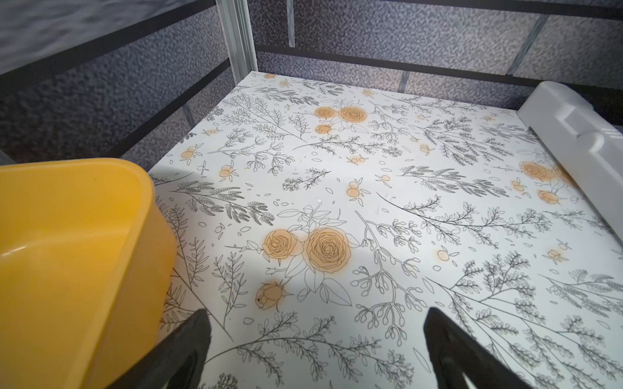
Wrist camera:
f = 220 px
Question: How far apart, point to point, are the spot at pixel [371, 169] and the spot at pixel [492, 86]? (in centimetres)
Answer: The distance is about 28.3 cm.

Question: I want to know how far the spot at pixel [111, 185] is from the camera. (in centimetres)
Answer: About 15.9 cm from the camera.

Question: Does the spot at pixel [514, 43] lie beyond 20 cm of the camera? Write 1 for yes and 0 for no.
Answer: 1

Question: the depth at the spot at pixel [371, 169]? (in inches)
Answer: The spot at pixel [371, 169] sits about 9.7 in away.

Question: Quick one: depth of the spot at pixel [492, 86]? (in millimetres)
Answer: The depth is 353 mm.

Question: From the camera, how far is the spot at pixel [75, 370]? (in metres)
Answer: Around 0.081 m.

